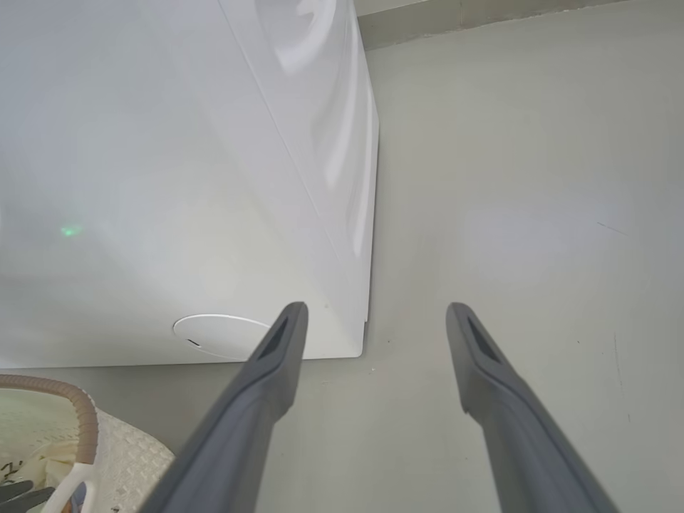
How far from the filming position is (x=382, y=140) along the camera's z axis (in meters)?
0.56

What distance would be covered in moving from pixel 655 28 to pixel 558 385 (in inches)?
26.21

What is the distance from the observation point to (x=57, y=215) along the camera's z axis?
0.19 metres

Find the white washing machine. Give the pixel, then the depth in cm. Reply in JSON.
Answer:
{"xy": [124, 177], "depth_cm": 16.6}

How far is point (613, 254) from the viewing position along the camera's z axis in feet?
1.11

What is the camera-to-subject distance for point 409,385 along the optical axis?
0.33 m

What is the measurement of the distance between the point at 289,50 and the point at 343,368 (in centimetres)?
28.0

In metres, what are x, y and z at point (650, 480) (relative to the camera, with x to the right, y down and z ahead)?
(0.222, 0.162, 0.227)

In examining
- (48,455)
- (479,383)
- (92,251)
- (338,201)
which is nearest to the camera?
(479,383)

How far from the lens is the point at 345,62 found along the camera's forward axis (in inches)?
14.61

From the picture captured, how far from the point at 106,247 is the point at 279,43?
158mm

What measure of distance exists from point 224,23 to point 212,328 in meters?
0.23

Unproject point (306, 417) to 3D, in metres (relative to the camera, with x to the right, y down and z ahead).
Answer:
(-0.033, 0.154, 0.337)

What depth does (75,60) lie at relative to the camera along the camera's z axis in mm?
123

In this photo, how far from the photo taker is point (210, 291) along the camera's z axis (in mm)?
246

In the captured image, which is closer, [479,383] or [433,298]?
[479,383]

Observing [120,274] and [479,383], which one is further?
[120,274]

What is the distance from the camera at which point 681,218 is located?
337mm
